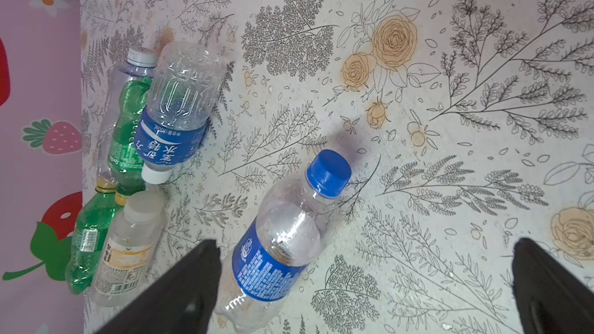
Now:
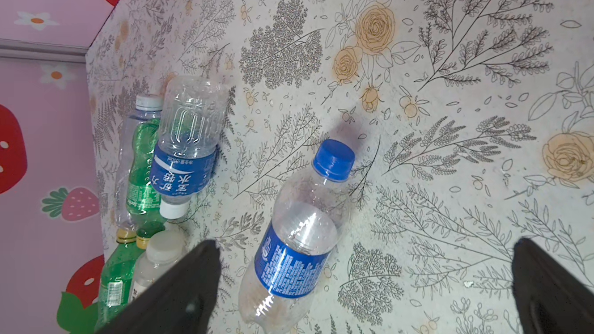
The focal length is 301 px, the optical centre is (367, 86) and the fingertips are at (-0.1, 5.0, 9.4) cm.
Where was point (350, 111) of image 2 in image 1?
[352, 121]
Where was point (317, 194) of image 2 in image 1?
[305, 198]
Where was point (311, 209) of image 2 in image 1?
[298, 214]
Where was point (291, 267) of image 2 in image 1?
[270, 274]
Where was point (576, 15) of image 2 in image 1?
out of view
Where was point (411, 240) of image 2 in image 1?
[395, 268]
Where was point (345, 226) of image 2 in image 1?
[329, 235]
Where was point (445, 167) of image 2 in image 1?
[444, 207]
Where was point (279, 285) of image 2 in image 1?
[255, 288]
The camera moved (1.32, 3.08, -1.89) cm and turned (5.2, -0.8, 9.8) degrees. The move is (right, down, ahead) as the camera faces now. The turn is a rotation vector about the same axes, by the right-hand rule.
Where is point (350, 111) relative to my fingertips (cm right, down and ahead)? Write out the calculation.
In image 1: (352, 121)
Lens distortion: small
Without the rotation = (352, 121) rotated by (-5.2, 0.8, -9.8) degrees = (365, 151)
Parallax in y = 151 − 111 = 40 px
Pixels from centre = 151 − 86 = 65 px
Depth = (focal length × move down − pixels from centre × move ahead) / parallax = (301 × 3.08 − 65 × (-1.89)) / 40 = (927.08 − (-122.85)) / 40 = 1049.93 / 40 = 26.2 cm
Right of the camera ≈ -1.5 cm
Down from the camera ≈ 2.0 cm
From the fingertips = (right, down, depth) − fingertips = (-1.5, 2.0, 26.2) − (-0.1, 5.0, 9.4) = (-1.4, -3.0, 16.8) cm
Between the fingers? no
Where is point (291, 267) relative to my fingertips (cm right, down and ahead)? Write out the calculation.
In image 1: (270, 274)
Lens distortion: small
Without the rotation = (270, 274) rotated by (-5.2, 0.8, -9.8) degrees = (306, 328)
Parallax in y = 328 − 267 = 61 px
Pixels from centre = 328 − 86 = 242 px
Depth = (focal length × move down − pixels from centre × move ahead) / parallax = (301 × 3.08 − 242 × (-1.89)) / 61 = (927.08 − (-457.38)) / 61 = 1384.46 / 61 = 22.7 cm
Right of the camera ≈ -5.6 cm
Down from the camera ≈ 12.8 cm
From the fingertips = (right, down, depth) − fingertips = (-5.6, 12.8, 22.7) − (-0.1, 5.0, 9.4) = (-5.5, 7.8, 13.3) cm
Between the fingers? no
